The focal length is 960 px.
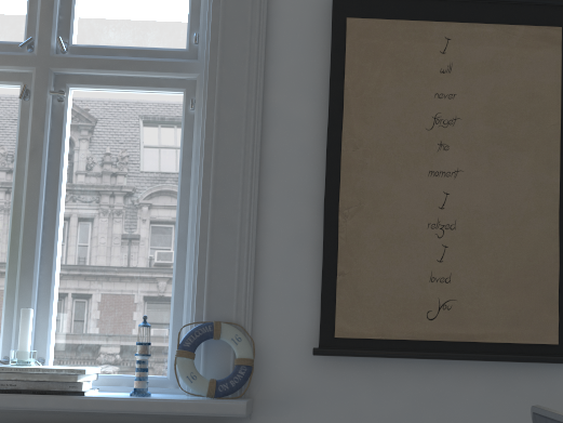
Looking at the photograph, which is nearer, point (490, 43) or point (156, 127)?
point (490, 43)

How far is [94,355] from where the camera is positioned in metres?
3.06

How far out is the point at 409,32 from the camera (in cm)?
296

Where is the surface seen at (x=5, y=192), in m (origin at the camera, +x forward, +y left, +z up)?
(3.15, 0.87, 0.06)

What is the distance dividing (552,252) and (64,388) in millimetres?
1485

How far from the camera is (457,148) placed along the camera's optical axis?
9.53ft

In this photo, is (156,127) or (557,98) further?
(156,127)

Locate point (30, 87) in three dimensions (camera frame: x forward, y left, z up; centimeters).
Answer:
(317, 80, 40)

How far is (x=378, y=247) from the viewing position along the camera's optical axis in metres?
2.88

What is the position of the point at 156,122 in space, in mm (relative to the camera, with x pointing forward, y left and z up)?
(3148, 400, 285)

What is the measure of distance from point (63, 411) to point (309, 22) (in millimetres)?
1398

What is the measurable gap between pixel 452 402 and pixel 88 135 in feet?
4.69

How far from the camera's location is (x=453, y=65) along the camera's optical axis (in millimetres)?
2939

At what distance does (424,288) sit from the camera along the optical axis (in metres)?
2.86

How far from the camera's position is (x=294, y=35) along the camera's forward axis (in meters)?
3.03

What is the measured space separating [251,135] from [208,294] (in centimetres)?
50

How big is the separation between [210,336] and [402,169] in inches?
30.1

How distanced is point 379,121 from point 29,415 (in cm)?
137

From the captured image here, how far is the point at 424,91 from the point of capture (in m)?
2.93

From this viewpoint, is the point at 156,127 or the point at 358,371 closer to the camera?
the point at 358,371

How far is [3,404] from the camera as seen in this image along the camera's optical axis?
274 centimetres
